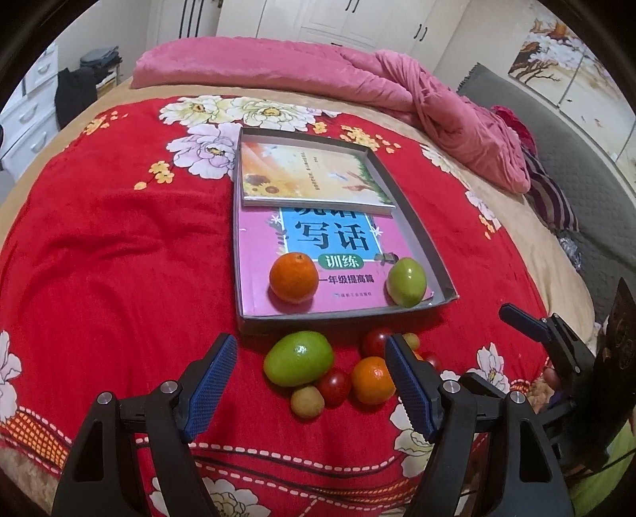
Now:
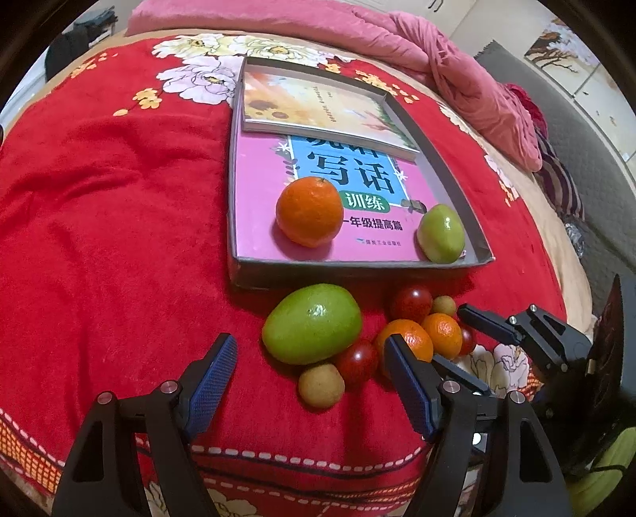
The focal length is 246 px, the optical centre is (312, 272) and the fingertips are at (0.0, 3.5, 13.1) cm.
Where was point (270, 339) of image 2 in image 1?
[268, 369]
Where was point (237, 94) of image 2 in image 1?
[236, 166]
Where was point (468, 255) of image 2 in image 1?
[435, 296]
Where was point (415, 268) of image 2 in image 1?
[381, 314]
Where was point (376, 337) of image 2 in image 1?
[352, 369]
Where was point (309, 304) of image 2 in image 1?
[294, 345]
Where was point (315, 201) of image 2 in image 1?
[295, 273]
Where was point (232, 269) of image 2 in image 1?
[240, 323]
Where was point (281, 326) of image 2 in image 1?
[276, 360]
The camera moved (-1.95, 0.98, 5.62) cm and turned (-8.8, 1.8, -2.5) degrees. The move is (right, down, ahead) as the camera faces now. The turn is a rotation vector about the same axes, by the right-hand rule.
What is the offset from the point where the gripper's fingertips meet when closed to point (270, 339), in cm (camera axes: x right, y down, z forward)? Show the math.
Match in image 1: (268, 369)
Lens distortion: too large to triangulate
Depth by eye: about 11.6 cm
Right of the camera: about -2.1 cm
Down from the camera: about 3.3 cm
From the fingertips = (right, down, depth) - fingertips = (-2.1, 3.3, 11.6) - (0.0, 3.5, 13.1) = (-2.1, -0.2, -1.5) cm
Between the fingers? maybe
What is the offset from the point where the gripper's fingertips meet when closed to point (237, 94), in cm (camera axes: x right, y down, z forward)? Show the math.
Match in image 1: (236, 166)
Lens distortion: too large to triangulate
Depth by eye: about 18.9 cm
Right of the camera: about -7.5 cm
Down from the camera: about -17.6 cm
From the fingertips = (right, down, depth) - fingertips = (-7.5, -17.6, 18.9) - (0.0, 3.5, 13.1) = (-7.5, -21.1, 5.8) cm
Between the fingers? no
